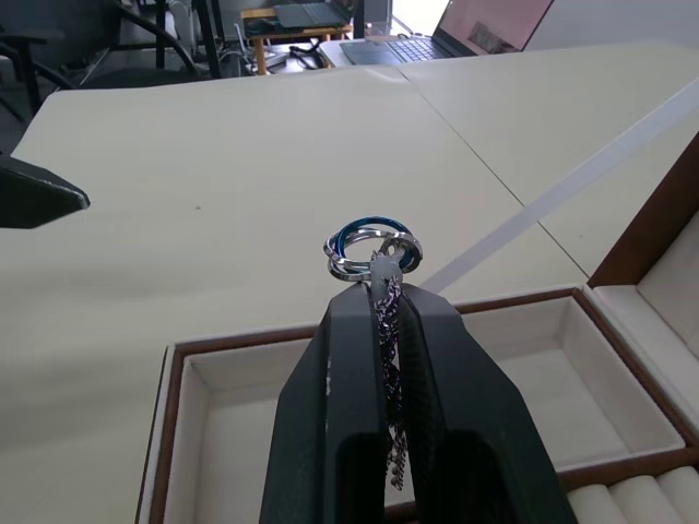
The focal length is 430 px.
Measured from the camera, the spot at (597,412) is 15.4cm away.
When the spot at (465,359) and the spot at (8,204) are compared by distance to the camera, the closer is the spot at (465,359).
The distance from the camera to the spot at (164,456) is 12.6cm.
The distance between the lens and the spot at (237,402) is 16.2cm.
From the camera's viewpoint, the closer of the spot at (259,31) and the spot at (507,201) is the spot at (507,201).
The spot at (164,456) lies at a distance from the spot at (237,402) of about 3.9cm.
